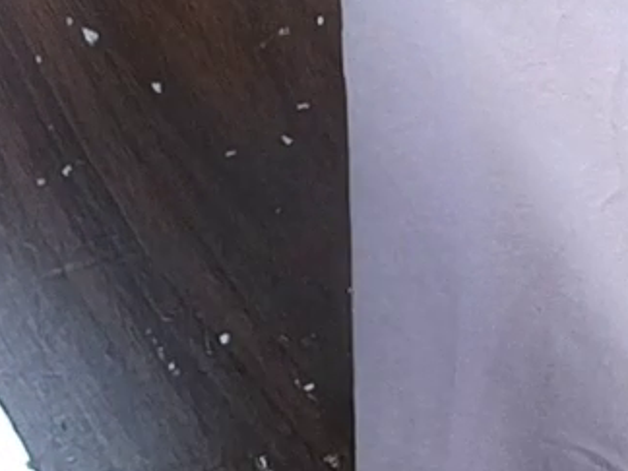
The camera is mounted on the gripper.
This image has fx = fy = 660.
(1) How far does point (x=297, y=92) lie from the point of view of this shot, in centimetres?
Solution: 15.5 cm
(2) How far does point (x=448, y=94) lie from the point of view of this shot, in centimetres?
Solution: 15.9 cm
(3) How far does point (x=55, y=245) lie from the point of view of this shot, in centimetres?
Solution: 13.8 cm
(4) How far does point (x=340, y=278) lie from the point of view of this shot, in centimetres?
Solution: 14.4 cm
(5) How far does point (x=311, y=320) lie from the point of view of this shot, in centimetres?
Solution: 14.1 cm
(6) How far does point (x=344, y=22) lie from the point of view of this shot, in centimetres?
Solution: 16.1 cm
